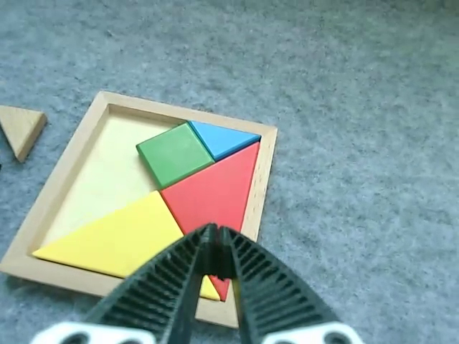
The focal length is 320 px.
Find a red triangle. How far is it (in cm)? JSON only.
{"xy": [216, 194], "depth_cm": 18.1}
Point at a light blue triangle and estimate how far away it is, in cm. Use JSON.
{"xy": [223, 138], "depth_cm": 20.0}
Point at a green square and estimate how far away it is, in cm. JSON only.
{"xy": [173, 153], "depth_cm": 19.2}
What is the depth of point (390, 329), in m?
0.159
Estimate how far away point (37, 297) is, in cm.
15.7
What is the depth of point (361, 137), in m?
0.218
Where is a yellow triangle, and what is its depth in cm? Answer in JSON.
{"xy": [115, 237], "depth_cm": 16.4}
